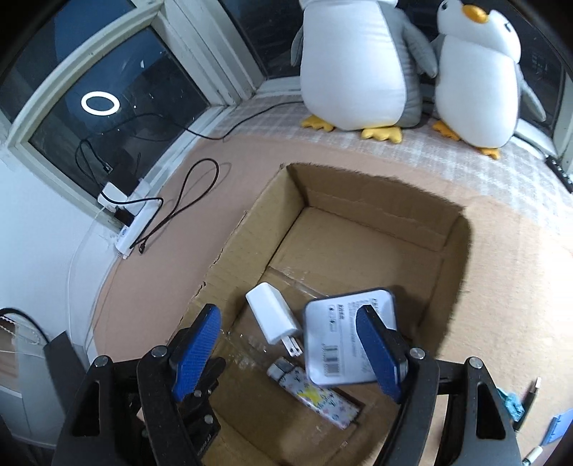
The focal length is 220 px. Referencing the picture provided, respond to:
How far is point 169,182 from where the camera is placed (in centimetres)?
40.1

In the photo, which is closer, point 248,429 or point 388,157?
point 248,429

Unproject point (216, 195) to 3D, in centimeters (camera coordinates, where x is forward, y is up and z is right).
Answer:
(31.6, 8.1, -10.8)

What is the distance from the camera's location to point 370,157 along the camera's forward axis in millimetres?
246

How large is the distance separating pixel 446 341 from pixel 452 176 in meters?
0.200

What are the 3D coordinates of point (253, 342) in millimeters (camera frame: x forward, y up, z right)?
(195, -90, -33)

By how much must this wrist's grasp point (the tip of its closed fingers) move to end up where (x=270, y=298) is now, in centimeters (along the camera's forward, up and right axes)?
(4.2, -0.3, -1.4)

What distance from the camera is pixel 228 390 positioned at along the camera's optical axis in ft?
0.592

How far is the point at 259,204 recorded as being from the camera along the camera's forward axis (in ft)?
0.621

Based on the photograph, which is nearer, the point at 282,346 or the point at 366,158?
the point at 282,346

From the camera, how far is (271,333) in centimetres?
15.8

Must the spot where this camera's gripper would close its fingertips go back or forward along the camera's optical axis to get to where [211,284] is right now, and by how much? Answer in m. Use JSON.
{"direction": "forward", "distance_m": 0.048}

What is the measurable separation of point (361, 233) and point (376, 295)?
7.3 cm

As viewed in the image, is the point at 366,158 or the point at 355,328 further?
the point at 366,158

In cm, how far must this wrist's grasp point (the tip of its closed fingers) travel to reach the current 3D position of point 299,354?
6.2

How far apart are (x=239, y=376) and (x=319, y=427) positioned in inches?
3.56

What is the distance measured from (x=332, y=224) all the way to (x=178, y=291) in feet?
0.693

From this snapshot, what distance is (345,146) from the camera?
0.269 metres

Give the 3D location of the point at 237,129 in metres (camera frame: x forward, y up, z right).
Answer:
(0.399, 0.246, -0.103)

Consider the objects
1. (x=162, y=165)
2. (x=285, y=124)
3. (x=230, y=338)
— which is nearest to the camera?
(x=230, y=338)

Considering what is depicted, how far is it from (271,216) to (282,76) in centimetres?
42.8

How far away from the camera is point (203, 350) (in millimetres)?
84

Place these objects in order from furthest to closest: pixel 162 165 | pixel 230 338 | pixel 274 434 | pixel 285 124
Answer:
pixel 162 165 > pixel 285 124 > pixel 230 338 > pixel 274 434

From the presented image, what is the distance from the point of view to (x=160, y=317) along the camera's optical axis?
0.258 meters

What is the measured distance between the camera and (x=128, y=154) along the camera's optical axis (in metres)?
0.360

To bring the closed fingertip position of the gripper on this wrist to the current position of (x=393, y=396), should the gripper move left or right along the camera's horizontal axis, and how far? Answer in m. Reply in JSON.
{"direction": "right", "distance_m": 0.037}

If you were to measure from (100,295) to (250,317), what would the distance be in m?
0.401
